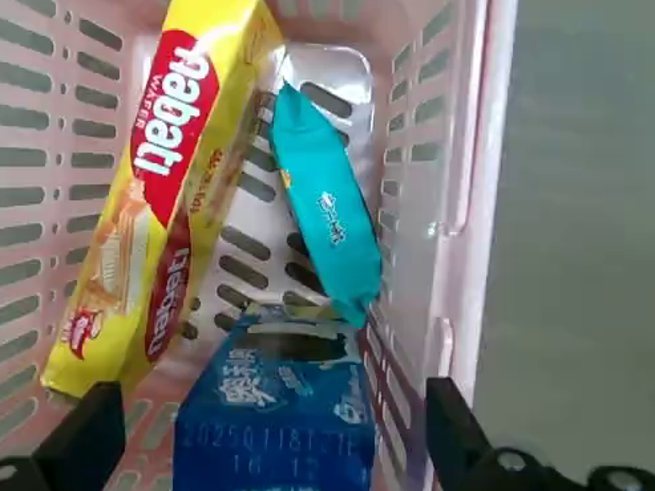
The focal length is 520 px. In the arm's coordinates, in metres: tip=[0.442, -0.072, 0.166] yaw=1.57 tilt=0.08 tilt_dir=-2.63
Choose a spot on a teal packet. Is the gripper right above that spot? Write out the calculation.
Teal packet: pixel (326, 207)
Spot straight below the gripper: (304, 278)
Error right in the image ≈ 0.014 m
Error up in the image ≈ 0.047 m
Image right, in the arm's axes = (cos(yaw), sin(yaw)) = (cos(1.57), sin(1.57)) = (0.001, 1.000)
Image up, in the arm's axes = (-sin(yaw), cos(yaw)) = (-1.000, 0.001)
Move = error right * image right + error up * image up = 0.014 * (0.001, 1.000) + 0.047 * (-1.000, 0.001) = (-0.047, 0.014) m
New position = tip + move = (0.442, -0.072) + (-0.047, 0.014) = (0.395, -0.058) m
Distance to move = sqrt((-0.047)^2 + 0.014^2) = 0.049 m
Lined up (within 0.02 m)? 0.049 >= 0.02, so no
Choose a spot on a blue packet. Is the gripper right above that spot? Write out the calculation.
Blue packet: pixel (273, 431)
Spot straight below the gripper: (304, 278)
Error right in the image ≈ 0.000 m
Error up in the image ≈ -0.009 m
Image right, in the arm's axes = (cos(yaw), sin(yaw)) = (cos(1.57), sin(1.57)) = (0.001, 1.000)
Image up, in the arm's axes = (-sin(yaw), cos(yaw)) = (-1.000, 0.001)
Move = error right * image right + error up * image up = 0.000 * (0.001, 1.000) + (-0.009) * (-1.000, 0.001) = (0.009, 0.000) m
New position = tip + move = (0.442, -0.072) + (0.009, 0.000) = (0.451, -0.072) m
Distance to move = sqrt(0.009^2 + 0.000^2) = 0.009 m
Lined up (within 0.02 m)? 0.009 < 0.02, so yes
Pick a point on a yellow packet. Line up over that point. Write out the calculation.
Yellow packet: pixel (166, 181)
Spot straight below the gripper: (304, 278)
Error right in the image ≈ -0.054 m
Error up in the image ≈ 0.062 m
Image right, in the arm's axes = (cos(yaw), sin(yaw)) = (cos(1.57), sin(1.57)) = (0.001, 1.000)
Image up, in the arm's axes = (-sin(yaw), cos(yaw)) = (-1.000, 0.001)
Move = error right * image right + error up * image up = -0.054 * (0.001, 1.000) + 0.062 * (-1.000, 0.001) = (-0.062, -0.054) m
New position = tip + move = (0.442, -0.072) + (-0.062, -0.054) = (0.380, -0.126) m
Distance to move = sqrt((-0.062)^2 + (-0.054)^2) = 0.082 m
Lined up to begin with (within 0.02 m)? 0.082 >= 0.02, so no
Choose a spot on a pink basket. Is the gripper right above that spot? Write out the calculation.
Pink basket: pixel (485, 81)
Spot straight below the gripper: (304, 278)
Error right in the image ≈ 0.064 m
Error up in the image ≈ 0.091 m
Image right, in the arm's axes = (cos(yaw), sin(yaw)) = (cos(1.57), sin(1.57)) = (0.001, 1.000)
Image up, in the arm's axes = (-sin(yaw), cos(yaw)) = (-1.000, 0.001)
Move = error right * image right + error up * image up = 0.064 * (0.001, 1.000) + 0.091 * (-1.000, 0.001) = (-0.091, 0.064) m
New position = tip + move = (0.442, -0.072) + (-0.091, 0.064) = (0.351, -0.008) m
Distance to move = sqrt((-0.091)^2 + 0.064^2) = 0.111 m
Lined up (within 0.02 m)? 0.111 >= 0.02, so no
